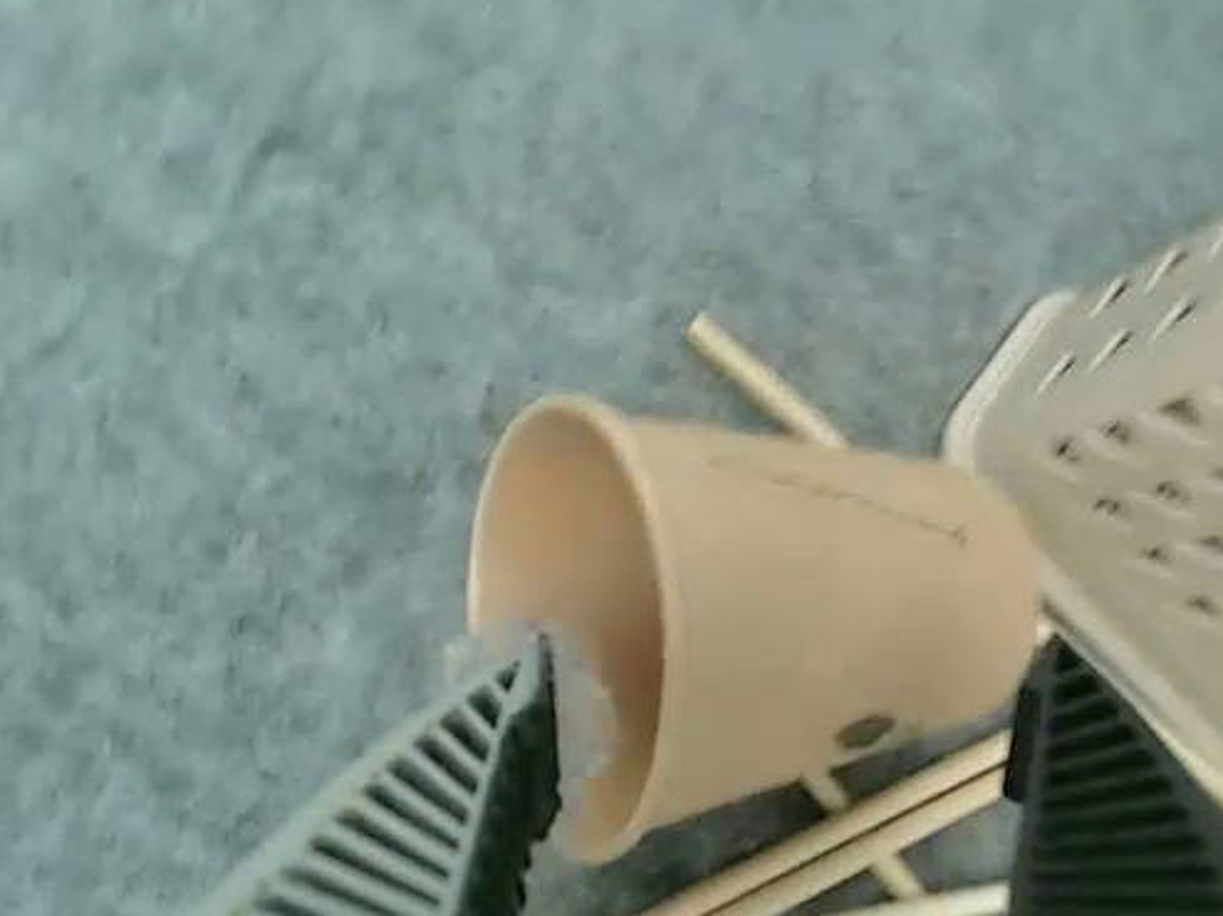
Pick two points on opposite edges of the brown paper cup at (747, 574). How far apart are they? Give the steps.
True size ≈ 5.8 cm
Endpoints: (691, 426), (820, 767)
Size in pixels = sqrt((820 - 691)^2 + (767 - 426)^2) = 365 px
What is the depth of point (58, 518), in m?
0.184
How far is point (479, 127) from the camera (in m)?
0.226
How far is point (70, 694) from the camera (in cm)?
18.0
